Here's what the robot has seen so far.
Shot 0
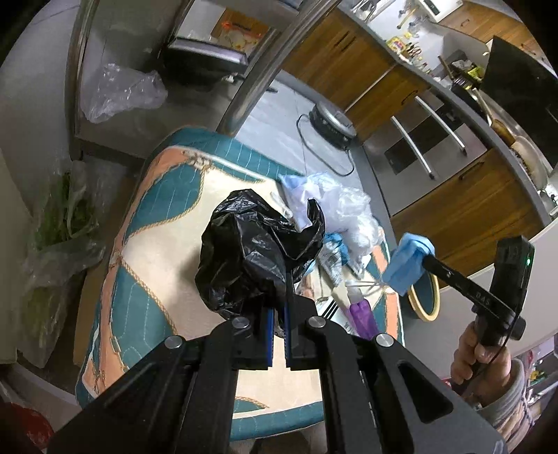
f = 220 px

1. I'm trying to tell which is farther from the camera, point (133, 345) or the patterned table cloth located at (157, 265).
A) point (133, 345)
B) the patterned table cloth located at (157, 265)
B) the patterned table cloth located at (157, 265)
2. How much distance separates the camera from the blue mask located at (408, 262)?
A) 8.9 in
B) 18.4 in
A) 8.9 in
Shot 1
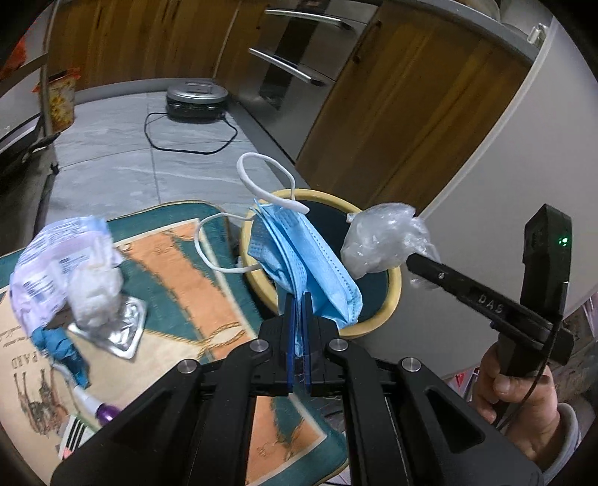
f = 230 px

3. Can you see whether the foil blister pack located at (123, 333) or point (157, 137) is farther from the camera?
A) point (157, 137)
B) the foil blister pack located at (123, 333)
A) point (157, 137)
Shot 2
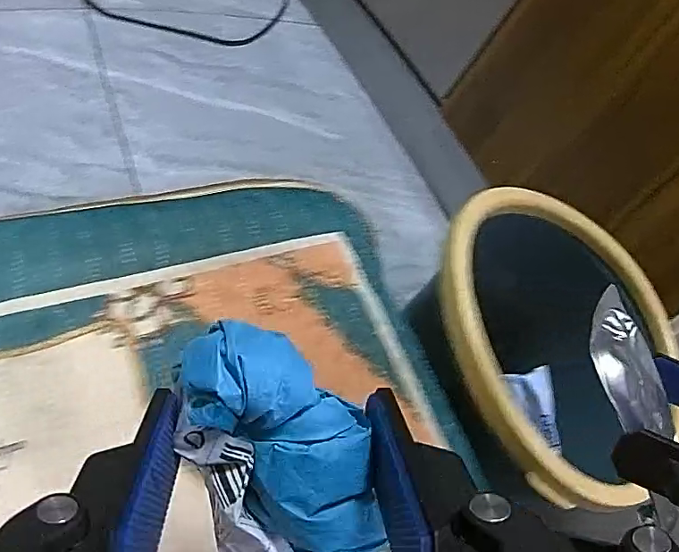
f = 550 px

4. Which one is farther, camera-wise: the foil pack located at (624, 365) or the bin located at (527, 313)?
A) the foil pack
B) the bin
B) the bin
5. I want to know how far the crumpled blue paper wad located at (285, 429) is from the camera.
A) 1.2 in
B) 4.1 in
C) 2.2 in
B) 4.1 in
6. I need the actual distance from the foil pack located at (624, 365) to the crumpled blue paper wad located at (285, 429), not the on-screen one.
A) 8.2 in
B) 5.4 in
B) 5.4 in
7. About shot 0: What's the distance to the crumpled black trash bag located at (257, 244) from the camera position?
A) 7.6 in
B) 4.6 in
B) 4.6 in
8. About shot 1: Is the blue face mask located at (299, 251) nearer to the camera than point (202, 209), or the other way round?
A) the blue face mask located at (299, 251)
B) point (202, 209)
A) the blue face mask located at (299, 251)
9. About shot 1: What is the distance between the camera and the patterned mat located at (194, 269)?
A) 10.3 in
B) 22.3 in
A) 10.3 in
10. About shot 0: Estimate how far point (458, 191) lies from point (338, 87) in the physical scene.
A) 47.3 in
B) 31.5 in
A) 47.3 in
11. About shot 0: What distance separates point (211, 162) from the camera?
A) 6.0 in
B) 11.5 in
B) 11.5 in
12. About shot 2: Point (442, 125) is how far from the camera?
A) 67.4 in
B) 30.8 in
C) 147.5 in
B) 30.8 in
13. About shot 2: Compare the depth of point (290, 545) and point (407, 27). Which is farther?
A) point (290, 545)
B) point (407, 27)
B) point (407, 27)
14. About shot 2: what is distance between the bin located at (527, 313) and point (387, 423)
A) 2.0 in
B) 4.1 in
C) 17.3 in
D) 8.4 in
C) 17.3 in
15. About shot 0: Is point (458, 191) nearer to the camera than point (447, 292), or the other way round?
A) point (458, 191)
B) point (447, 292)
B) point (447, 292)
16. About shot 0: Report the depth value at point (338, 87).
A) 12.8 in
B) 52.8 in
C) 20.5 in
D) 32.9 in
B) 52.8 in
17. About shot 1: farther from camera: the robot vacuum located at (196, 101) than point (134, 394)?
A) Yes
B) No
A) Yes
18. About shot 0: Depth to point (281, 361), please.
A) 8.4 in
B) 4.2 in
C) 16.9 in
A) 8.4 in
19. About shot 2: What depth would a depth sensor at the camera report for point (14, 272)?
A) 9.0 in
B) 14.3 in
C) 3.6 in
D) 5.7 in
A) 9.0 in
